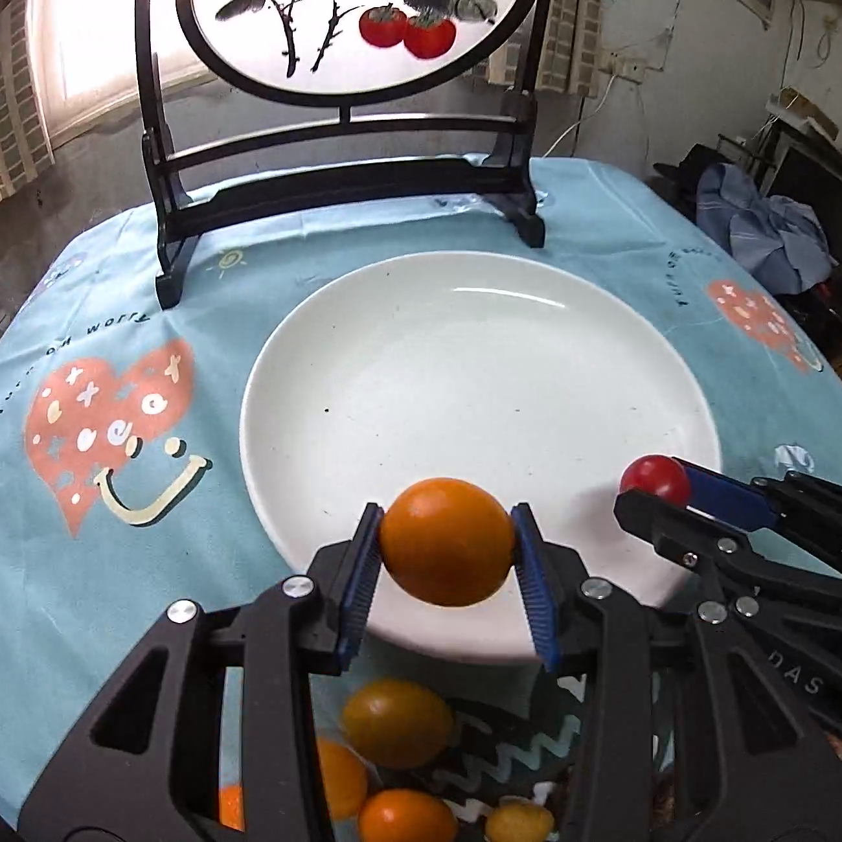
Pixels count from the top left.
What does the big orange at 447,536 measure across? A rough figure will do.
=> A grasp on the big orange at 447,536 requires a jaw opening of about 4 centimetres.
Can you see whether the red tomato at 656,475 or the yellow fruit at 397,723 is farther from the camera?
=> When the red tomato at 656,475 and the yellow fruit at 397,723 are compared by camera distance, the farther is the red tomato.
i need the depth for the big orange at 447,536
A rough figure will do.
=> In camera coordinates, the big orange at 447,536 has a depth of 9 centimetres.
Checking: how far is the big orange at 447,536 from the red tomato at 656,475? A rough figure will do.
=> The straight-line distance between the big orange at 447,536 and the red tomato at 656,475 is 10 centimetres.
